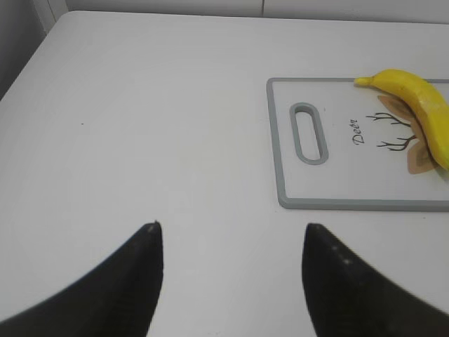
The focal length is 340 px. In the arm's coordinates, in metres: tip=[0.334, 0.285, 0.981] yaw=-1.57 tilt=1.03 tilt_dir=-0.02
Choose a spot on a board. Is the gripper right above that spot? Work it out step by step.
Board: pixel (287, 140)
Going straight down, the gripper lands: below the picture
Error right in the picture ≈ 0.083 m
Error up in the picture ≈ 0.250 m
Picture right, in the arm's axes = (cos(yaw), sin(yaw)) = (cos(-1.57), sin(-1.57)) = (0.001, -1.000)
Picture up, in the arm's axes = (-sin(yaw), cos(yaw)) = (1.000, 0.001)
Move = error right · picture right + error up · picture up = 0.083 · (0.001, -1.000) + 0.250 · (1.000, 0.001) = (0.250, -0.083) m
Goal = tip + move = (0.334, 0.285) + (0.250, -0.083) = (0.584, 0.202) m
Length of the move = √(0.250² + (-0.083)²) = 0.263 m
Lined up (within 0.02 m)? 0.263 ≥ 0.02, so no
